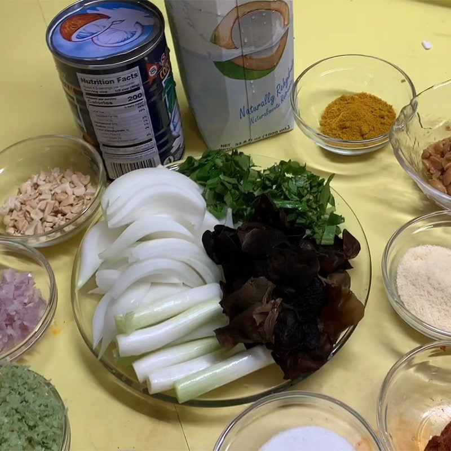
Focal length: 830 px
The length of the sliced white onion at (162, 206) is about 77 mm.
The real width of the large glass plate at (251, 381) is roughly 203 mm.
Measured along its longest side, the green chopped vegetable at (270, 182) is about 137 mm.
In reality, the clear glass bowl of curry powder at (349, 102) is 97 mm wide.
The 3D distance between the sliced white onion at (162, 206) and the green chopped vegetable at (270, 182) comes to 90 mm.
